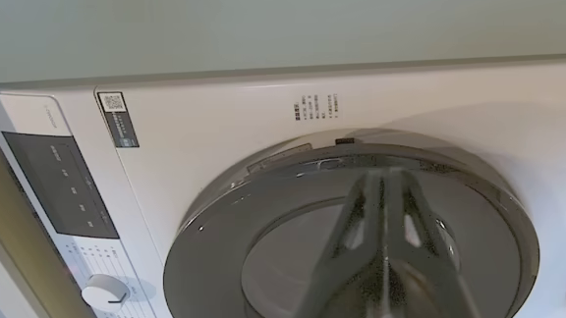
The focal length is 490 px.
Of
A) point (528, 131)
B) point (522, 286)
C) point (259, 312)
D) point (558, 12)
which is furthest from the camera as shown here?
point (259, 312)

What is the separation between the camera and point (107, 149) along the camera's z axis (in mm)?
546

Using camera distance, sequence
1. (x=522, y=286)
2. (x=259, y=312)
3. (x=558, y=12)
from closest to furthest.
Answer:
(x=558, y=12), (x=522, y=286), (x=259, y=312)

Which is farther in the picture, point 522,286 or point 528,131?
point 522,286

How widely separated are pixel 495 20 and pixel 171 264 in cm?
44.6

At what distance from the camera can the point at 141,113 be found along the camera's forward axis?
1.685 ft

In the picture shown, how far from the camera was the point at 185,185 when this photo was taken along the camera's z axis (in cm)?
57.2

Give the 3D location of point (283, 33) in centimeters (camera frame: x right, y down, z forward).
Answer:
(0.0, -11.8, 45.6)

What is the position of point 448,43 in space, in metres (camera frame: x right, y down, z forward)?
(0.162, -0.114, 0.451)

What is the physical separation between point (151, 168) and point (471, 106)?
1.149 ft

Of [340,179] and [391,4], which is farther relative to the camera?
[340,179]

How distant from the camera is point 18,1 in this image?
44.9 cm

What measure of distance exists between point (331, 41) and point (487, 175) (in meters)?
0.240

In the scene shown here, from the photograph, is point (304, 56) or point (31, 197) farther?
point (31, 197)

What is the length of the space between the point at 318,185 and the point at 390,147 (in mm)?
89

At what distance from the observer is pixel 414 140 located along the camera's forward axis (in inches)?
20.57

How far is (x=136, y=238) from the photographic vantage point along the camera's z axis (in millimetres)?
631

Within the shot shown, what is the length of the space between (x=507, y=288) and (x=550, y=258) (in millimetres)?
93

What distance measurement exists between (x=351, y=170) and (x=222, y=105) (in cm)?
14.6

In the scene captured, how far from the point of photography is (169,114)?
512mm

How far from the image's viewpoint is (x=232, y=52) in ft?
1.542

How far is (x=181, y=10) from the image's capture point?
448 millimetres

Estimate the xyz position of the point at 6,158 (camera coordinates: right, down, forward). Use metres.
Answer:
(-0.294, -0.003, 0.589)
